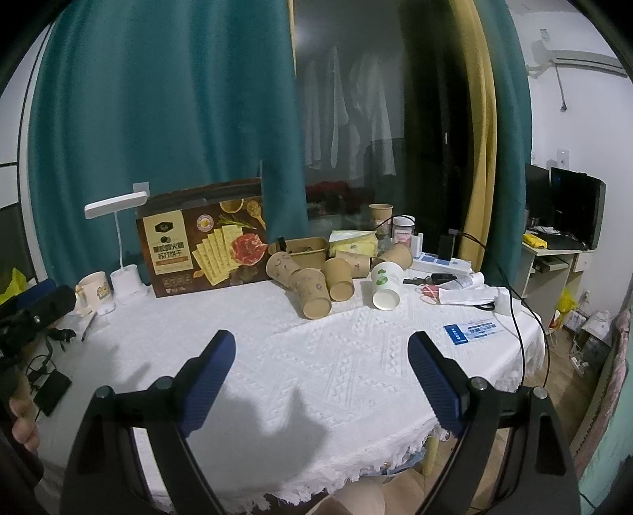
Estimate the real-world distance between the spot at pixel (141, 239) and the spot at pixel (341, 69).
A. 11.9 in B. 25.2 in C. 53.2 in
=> C. 53.2 in
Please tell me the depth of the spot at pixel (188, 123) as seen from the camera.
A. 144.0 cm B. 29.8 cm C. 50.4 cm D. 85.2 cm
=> C. 50.4 cm
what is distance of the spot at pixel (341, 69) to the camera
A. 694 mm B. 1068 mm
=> B. 1068 mm
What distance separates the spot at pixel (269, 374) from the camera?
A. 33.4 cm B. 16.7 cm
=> A. 33.4 cm
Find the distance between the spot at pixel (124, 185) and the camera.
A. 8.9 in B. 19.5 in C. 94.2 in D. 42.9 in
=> B. 19.5 in
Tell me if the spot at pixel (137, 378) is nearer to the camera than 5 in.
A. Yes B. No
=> B. No
